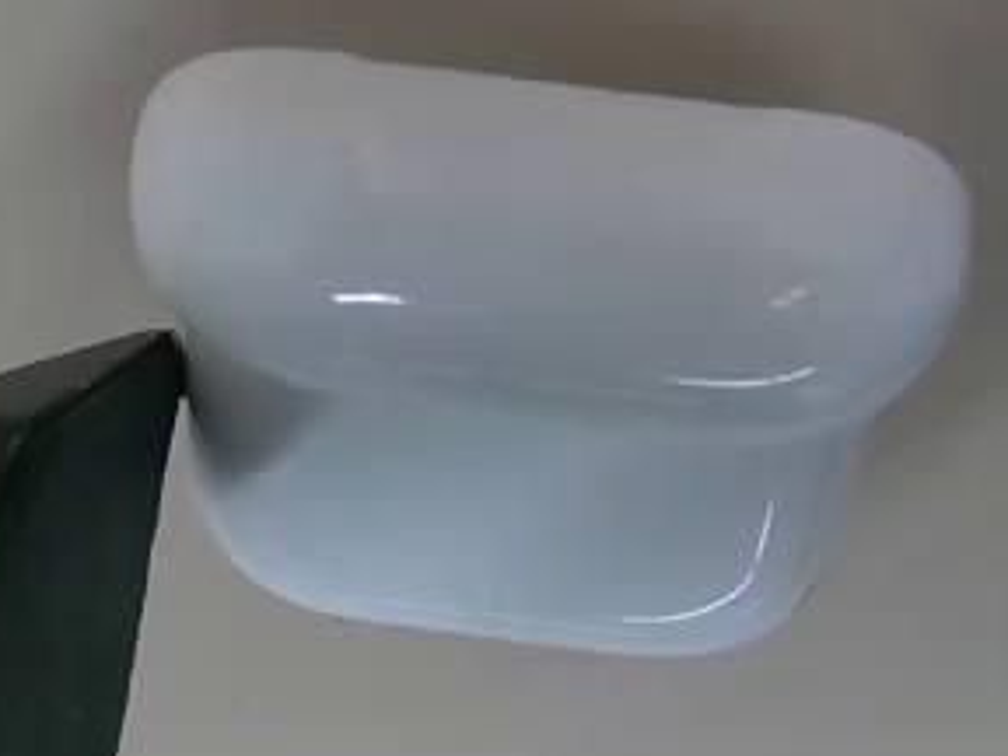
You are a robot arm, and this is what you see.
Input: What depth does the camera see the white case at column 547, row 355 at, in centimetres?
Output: That's 8.3 centimetres.
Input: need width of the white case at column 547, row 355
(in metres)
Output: I'd put it at 0.046 metres.
